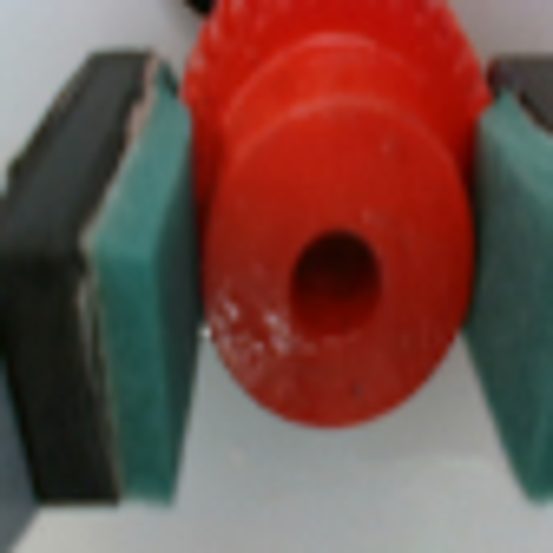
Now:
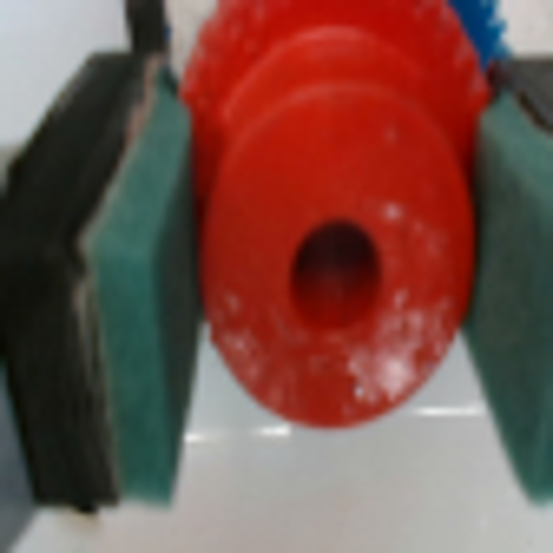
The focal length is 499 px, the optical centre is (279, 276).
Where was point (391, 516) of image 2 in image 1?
out of view
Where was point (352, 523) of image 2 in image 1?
out of view
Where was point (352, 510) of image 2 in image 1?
out of view
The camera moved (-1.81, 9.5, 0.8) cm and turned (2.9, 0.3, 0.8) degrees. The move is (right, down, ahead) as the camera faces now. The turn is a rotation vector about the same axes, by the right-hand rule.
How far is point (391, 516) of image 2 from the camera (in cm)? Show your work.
In image 1: out of view, so can't triangulate
Depth ≈ 40.9 cm
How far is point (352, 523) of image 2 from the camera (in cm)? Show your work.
In image 1: out of view, so can't triangulate
Depth ≈ 41.2 cm
